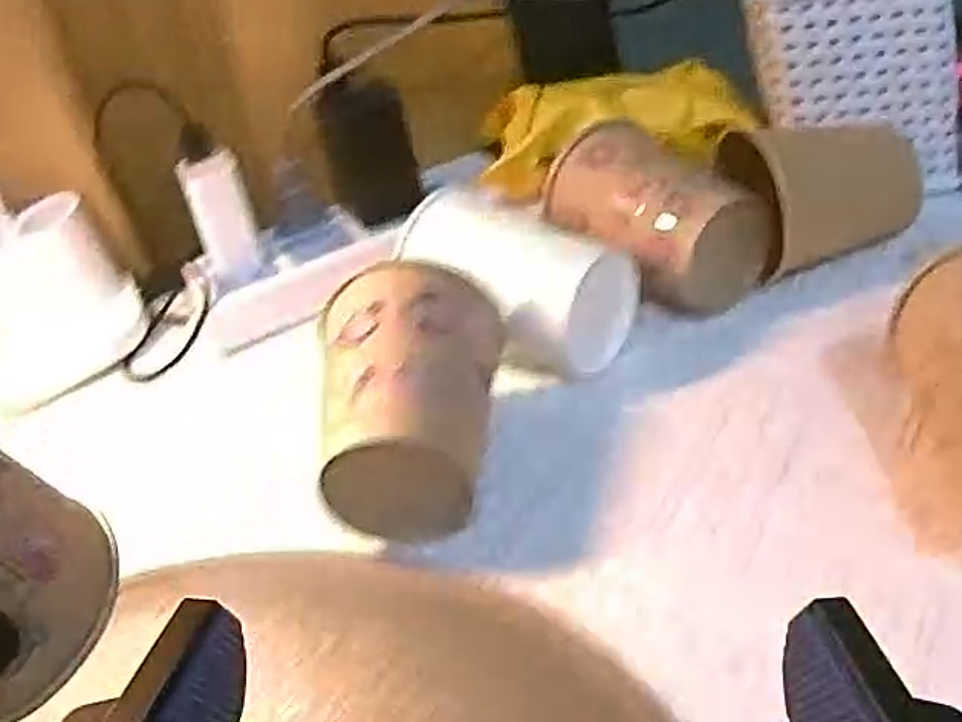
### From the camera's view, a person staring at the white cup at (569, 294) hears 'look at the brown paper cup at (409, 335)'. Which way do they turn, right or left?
left

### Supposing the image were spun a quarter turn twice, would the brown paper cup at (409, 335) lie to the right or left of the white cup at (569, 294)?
right

